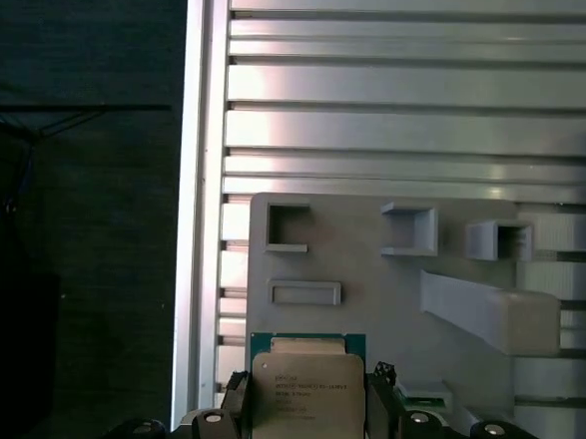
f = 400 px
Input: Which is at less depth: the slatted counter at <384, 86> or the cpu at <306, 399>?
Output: cpu
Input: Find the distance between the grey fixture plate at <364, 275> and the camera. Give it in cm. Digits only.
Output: 32.3
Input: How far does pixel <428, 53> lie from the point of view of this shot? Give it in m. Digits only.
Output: 0.339
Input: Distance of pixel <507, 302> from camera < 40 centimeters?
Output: yes
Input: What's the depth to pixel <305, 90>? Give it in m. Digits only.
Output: 0.339
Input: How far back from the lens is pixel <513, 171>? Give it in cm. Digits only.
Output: 33.2
